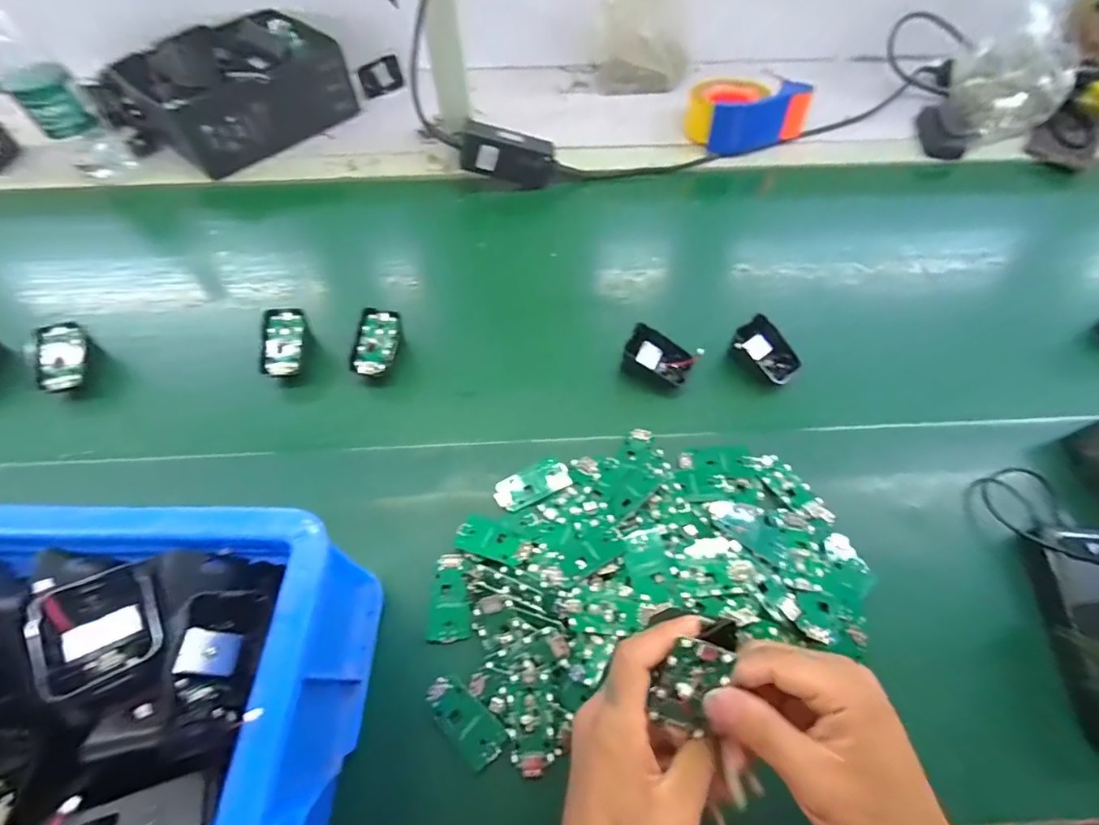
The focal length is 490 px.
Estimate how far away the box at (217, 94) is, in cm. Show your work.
Endpoints: (149, 130), (337, 43)
Real size ≈ 28.6 cm
Size in the image = √((337 - 149)² + (130 - 43)²) = 207 px
Distance = focal length · real size / size in the image = 490 · 28.6 / 207 = 67.7 cm
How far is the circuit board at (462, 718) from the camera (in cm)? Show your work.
Endpoints: (435, 680), (496, 760)
Real size ≈ 7.1 cm
Size in the image = √((496 - 435)² + (760 - 680)²) = 101 px
Distance = focal length · real size / size in the image = 490 · 7.1 / 101 = 34.4 cm
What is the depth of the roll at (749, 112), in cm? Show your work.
Endpoints: (684, 115), (806, 119)
Real size ≈ 16.7 cm
Size in the image = √((806 - 684)² + (119 - 115)²) = 122 px
Distance = focal length · real size / size in the image = 490 · 16.7 / 122 = 67.1 cm
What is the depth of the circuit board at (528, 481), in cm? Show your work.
Endpoints: (495, 502), (568, 468)
Real size ≈ 7.0 cm
Size in the image = √((568 - 495)² + (502 - 468)²) = 81 px
Distance = focal length · real size / size in the image = 490 · 7.0 / 81 = 42.3 cm
